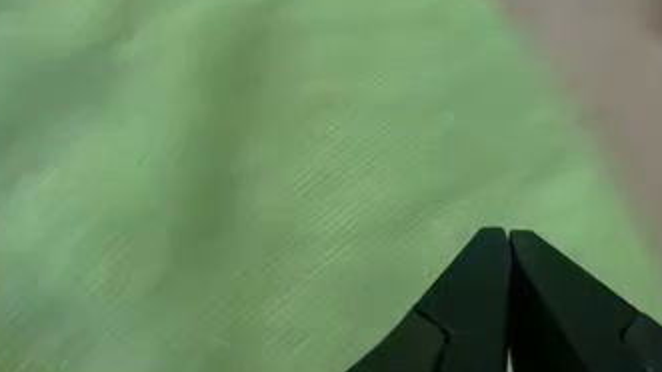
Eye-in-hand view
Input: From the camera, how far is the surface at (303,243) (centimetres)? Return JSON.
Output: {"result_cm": 15.0}
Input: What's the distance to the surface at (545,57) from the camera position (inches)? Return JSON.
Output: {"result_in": 7.3}
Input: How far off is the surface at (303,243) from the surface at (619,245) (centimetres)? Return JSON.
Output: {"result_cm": 8.6}
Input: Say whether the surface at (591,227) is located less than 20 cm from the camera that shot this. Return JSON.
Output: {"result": true}
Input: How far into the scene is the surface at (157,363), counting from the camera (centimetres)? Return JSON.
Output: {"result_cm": 13.6}
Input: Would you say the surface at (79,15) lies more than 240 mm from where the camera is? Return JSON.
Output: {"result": false}
